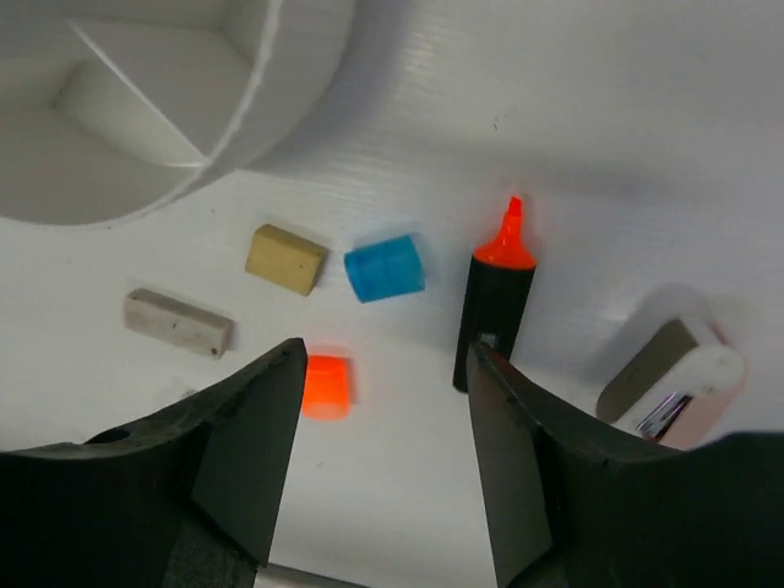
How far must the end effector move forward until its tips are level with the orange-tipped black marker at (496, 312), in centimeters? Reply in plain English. Approx. 4.8 cm.
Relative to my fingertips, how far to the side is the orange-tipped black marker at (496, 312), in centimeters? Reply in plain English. Just about 4.7 cm to the right.
